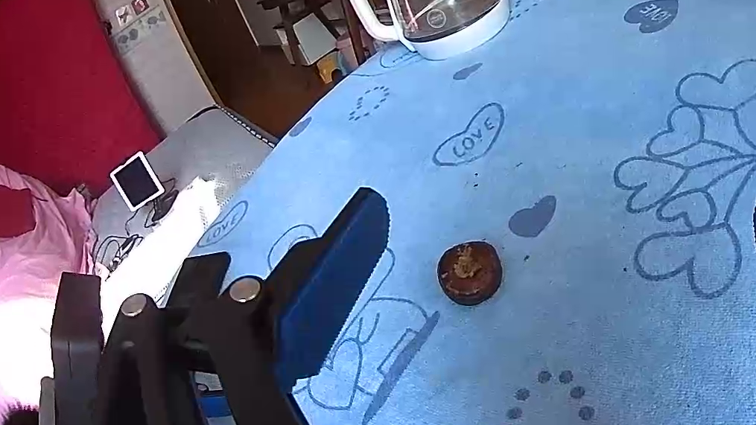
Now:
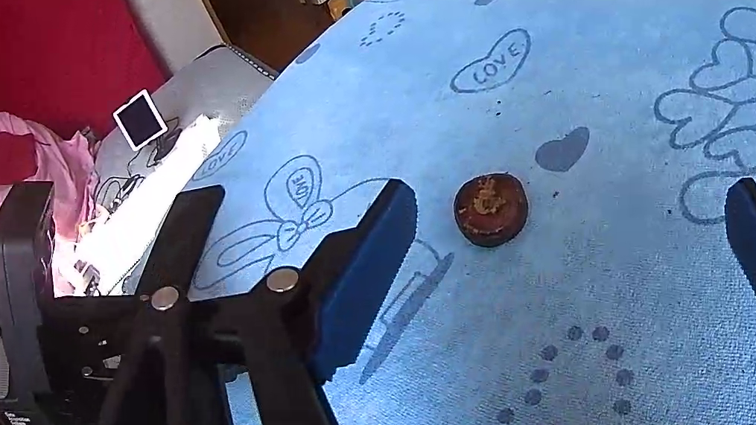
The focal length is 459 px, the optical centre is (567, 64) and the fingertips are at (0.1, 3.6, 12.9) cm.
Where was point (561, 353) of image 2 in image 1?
[533, 393]
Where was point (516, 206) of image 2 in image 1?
[491, 271]
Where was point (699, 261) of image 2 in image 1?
[650, 313]
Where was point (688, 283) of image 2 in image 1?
[640, 332]
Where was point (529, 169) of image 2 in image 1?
[503, 236]
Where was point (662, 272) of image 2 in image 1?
[618, 323]
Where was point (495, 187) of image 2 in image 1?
[472, 255]
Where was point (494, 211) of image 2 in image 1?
[472, 275]
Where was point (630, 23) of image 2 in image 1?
[595, 93]
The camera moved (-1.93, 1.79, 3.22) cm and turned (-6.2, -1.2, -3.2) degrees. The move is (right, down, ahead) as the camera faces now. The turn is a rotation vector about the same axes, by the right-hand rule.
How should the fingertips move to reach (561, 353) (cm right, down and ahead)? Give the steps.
Match in image 1: (533, 393)
Lens distortion: too large to triangulate
Estimated depth: about 16.9 cm
Right of the camera: about -0.2 cm
Down from the camera: about 12.4 cm
Offset = (right, down, depth) - fingertips = (-0.2, 12.4, 16.9) - (0.1, 3.6, 12.9) = (-0.3, 8.8, 4.0) cm
Would the fingertips close on that exact spot? no
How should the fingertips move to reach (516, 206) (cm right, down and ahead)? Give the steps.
Match in image 1: (491, 271)
Lens distortion: too large to triangulate
Estimated depth: about 22.8 cm
Right of the camera: about -2.6 cm
Down from the camera: about 7.3 cm
Offset = (right, down, depth) - fingertips = (-2.6, 7.3, 22.8) - (0.1, 3.6, 12.9) = (-2.7, 3.7, 9.9) cm
Would the fingertips close on that exact spot? no
